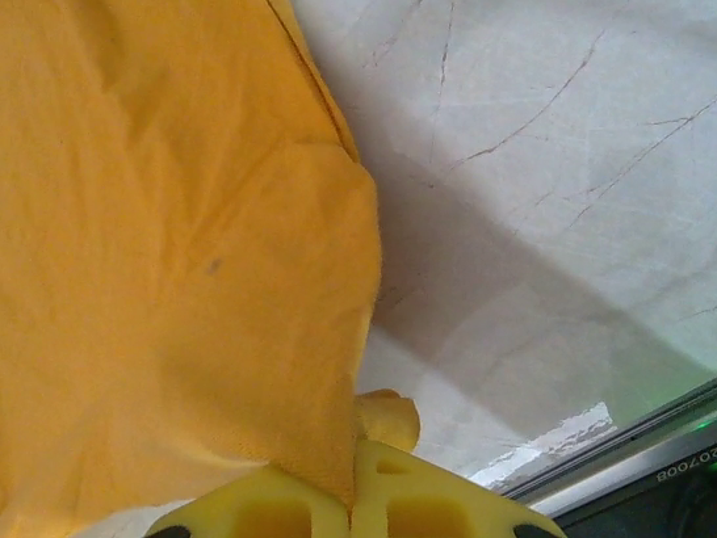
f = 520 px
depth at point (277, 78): 22.7 cm
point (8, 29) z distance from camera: 30.8 cm
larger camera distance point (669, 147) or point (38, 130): Point (38, 130)
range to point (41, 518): 35.2 cm
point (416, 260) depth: 22.4 cm
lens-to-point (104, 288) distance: 29.8 cm
